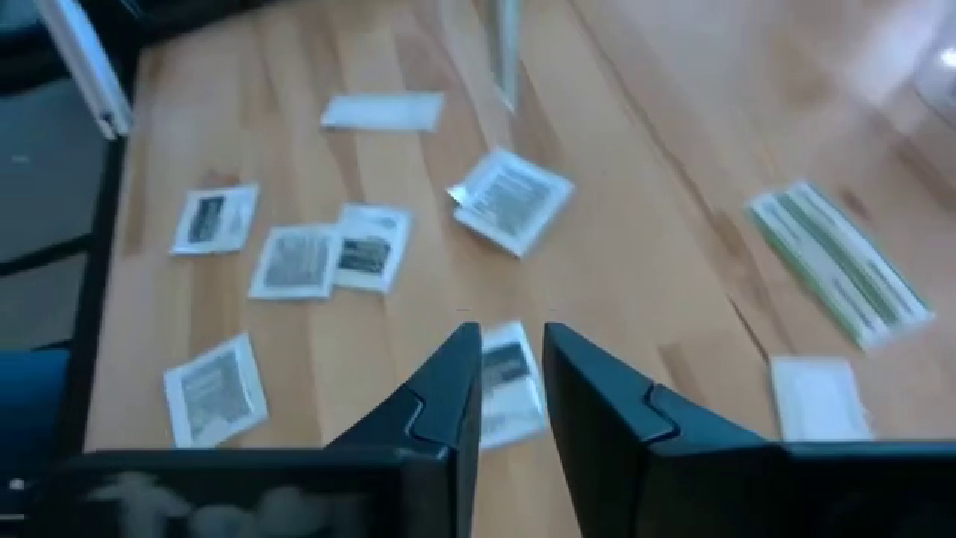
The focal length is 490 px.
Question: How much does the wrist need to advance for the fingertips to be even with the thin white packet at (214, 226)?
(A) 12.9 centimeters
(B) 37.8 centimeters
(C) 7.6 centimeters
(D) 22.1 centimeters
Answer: (D) 22.1 centimeters

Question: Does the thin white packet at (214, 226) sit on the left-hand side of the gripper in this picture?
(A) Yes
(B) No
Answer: (A) Yes

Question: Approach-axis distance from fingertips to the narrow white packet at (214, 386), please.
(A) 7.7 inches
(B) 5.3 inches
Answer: (B) 5.3 inches

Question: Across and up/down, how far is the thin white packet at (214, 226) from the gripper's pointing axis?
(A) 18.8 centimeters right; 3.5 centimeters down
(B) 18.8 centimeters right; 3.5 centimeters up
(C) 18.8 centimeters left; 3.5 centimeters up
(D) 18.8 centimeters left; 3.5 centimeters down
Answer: (D) 18.8 centimeters left; 3.5 centimeters down

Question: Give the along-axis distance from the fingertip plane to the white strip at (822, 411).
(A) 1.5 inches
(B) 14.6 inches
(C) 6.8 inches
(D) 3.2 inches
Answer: (D) 3.2 inches

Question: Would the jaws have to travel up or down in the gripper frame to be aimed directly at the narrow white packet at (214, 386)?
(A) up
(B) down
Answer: (B) down

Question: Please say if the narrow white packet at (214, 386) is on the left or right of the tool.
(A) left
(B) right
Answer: (A) left

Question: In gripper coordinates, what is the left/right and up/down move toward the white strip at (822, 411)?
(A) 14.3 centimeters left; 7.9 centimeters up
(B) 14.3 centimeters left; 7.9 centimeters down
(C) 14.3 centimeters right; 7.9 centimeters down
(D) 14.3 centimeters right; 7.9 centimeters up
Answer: (C) 14.3 centimeters right; 7.9 centimeters down

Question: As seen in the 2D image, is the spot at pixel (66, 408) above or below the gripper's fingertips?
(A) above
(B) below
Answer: (B) below

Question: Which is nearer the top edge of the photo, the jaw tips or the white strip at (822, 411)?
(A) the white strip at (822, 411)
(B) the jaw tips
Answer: (B) the jaw tips

